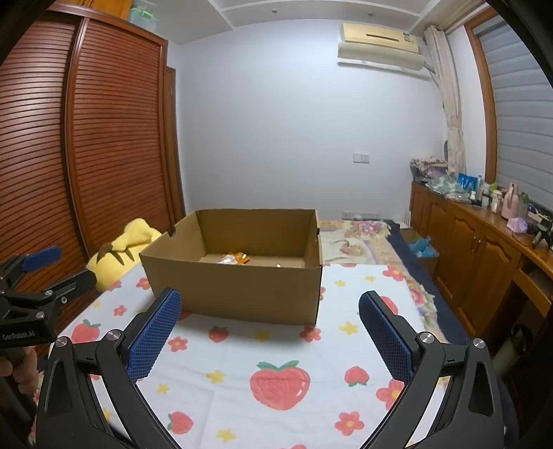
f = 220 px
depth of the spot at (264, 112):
1.917 m.
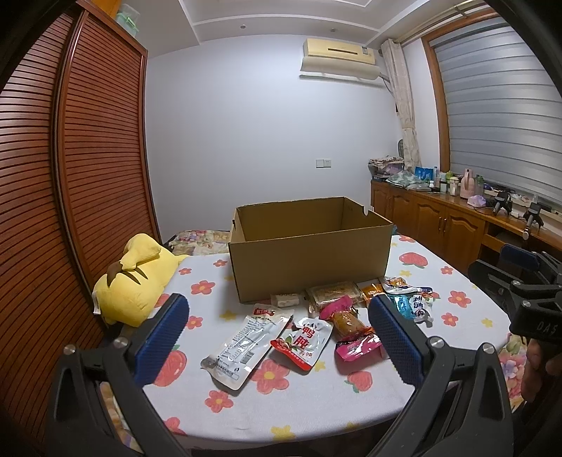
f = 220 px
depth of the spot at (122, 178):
0.862 m.
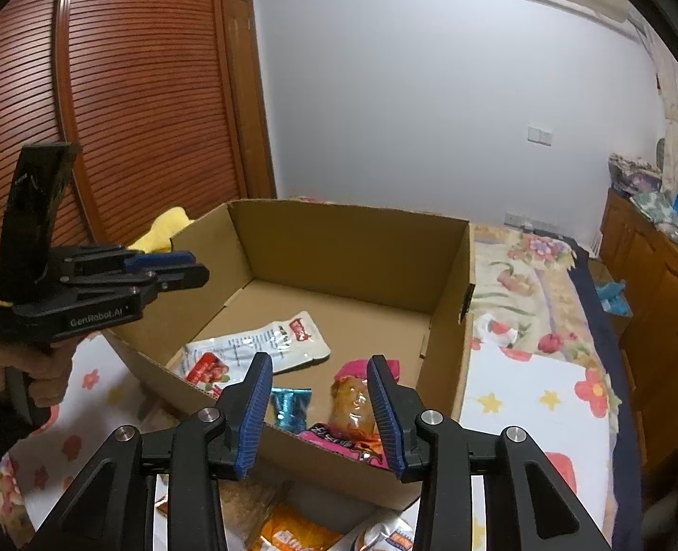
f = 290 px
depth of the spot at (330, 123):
1.859 m.
